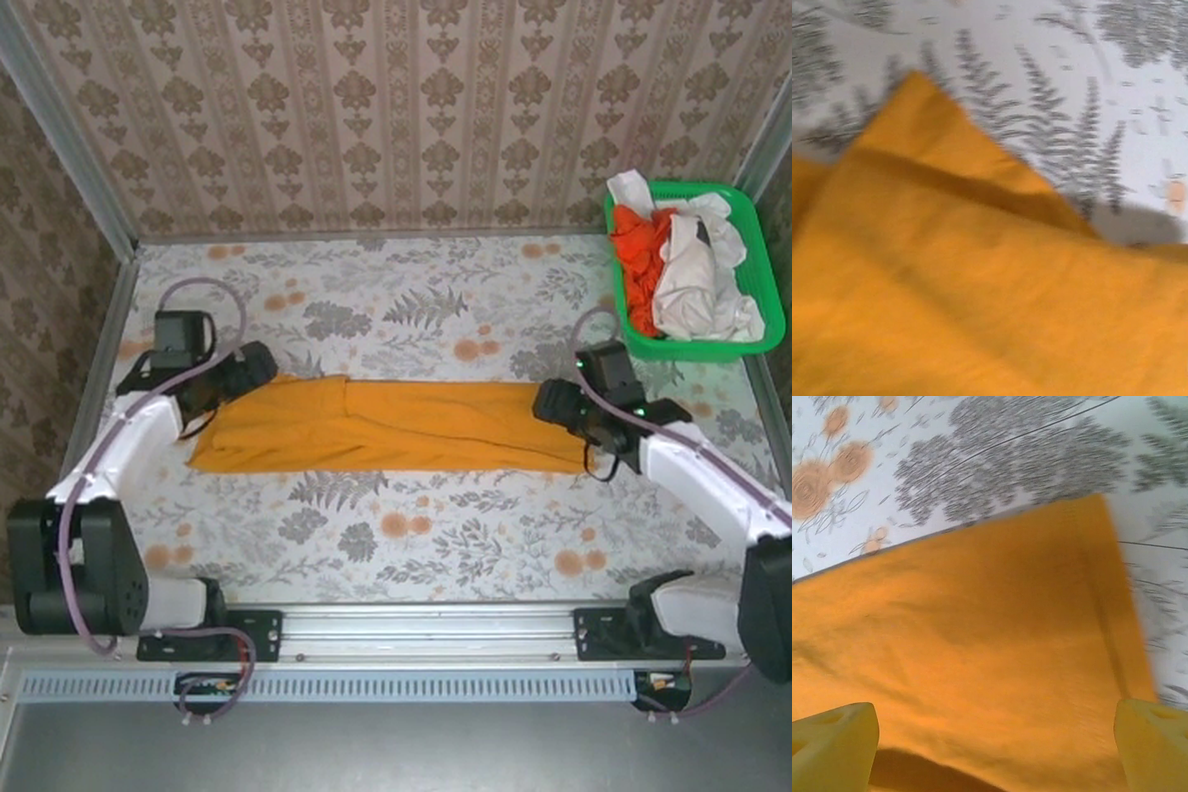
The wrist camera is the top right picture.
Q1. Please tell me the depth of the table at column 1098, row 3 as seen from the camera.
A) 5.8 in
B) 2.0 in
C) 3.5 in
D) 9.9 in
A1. D)

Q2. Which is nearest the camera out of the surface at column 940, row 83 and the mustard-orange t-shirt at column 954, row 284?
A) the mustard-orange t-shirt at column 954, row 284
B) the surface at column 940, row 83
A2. A)

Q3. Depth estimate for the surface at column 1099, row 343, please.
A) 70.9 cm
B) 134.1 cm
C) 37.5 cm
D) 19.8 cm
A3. D)

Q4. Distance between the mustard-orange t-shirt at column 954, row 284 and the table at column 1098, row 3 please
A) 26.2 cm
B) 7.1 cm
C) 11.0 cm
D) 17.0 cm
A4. D)

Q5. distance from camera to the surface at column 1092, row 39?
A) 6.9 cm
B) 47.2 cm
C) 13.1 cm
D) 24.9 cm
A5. D)

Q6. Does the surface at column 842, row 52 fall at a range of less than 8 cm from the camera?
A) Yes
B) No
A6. B)

